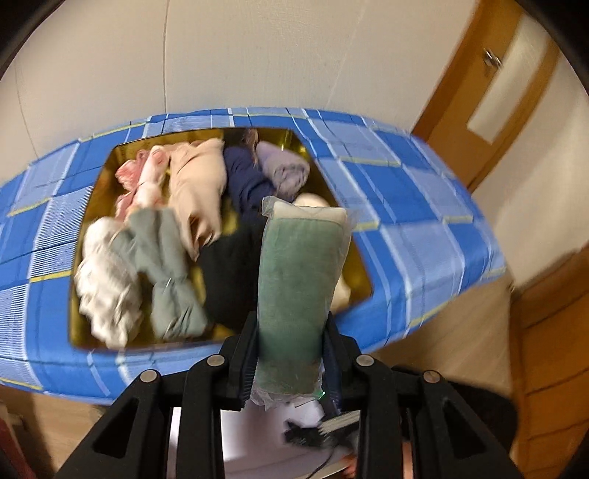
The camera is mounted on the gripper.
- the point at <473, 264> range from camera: 15.0 inches.
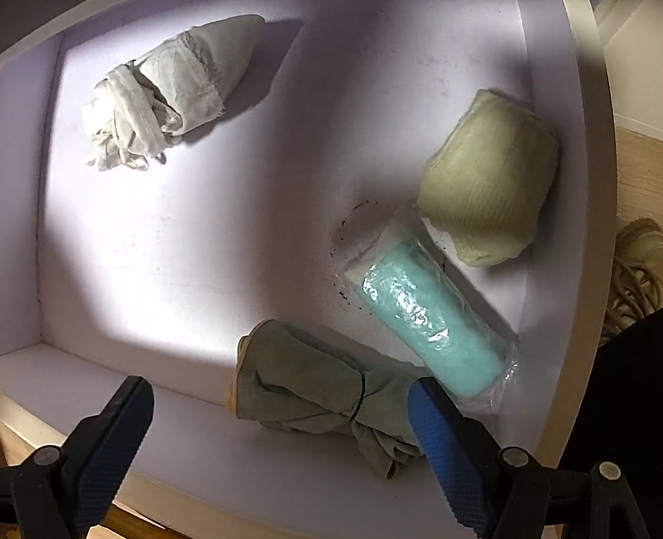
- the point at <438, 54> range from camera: 8.5 inches.
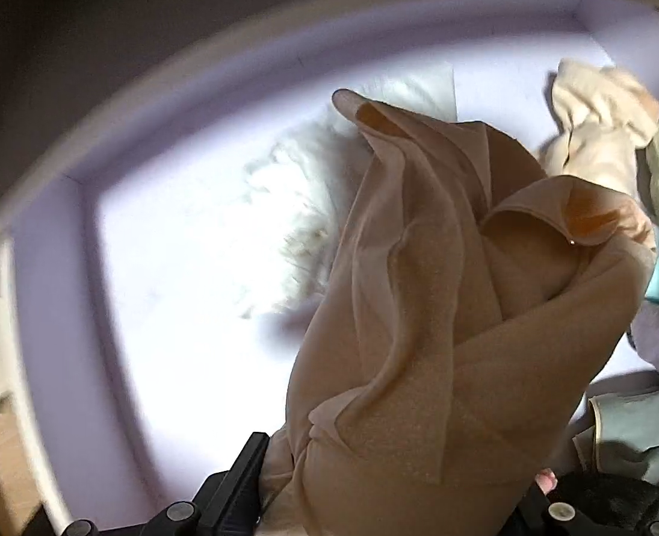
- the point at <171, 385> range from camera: 10.4 inches.
